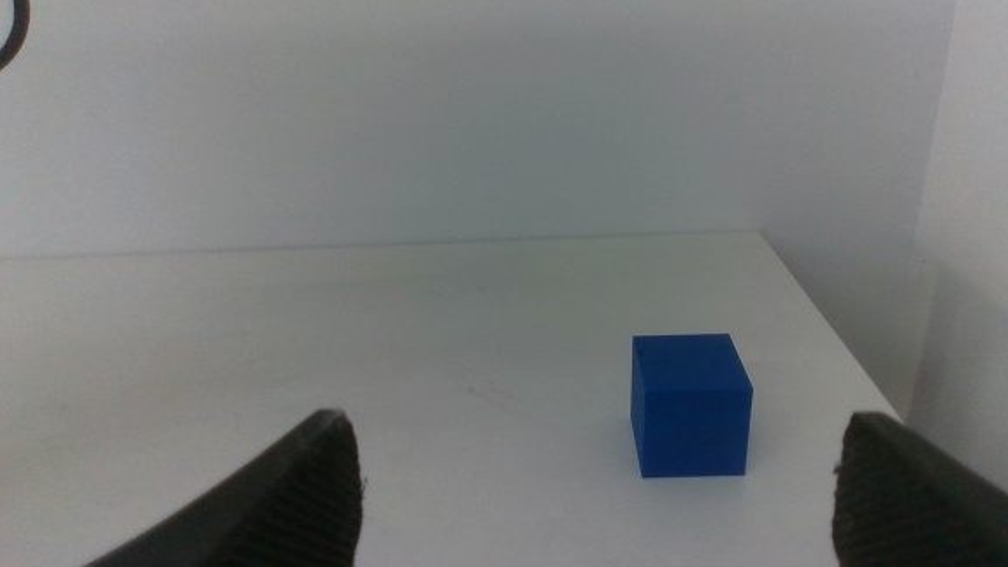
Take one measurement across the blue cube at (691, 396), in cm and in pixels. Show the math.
True span ≈ 6.7 cm
Edges: (691, 336), (691, 474)
Span in the image = 474 - 336 = 138 px
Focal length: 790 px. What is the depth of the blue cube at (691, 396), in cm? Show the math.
Depth = focal length × true span / span in the image = 790 × 6.7 / 138 = 38.4 cm
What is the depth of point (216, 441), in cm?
42.0
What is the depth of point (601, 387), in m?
0.460
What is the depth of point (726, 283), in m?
0.584
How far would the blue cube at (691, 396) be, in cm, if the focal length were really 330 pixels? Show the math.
Depth = focal length × true span / span in the image = 330 × 6.7 / 138 = 16.0 cm
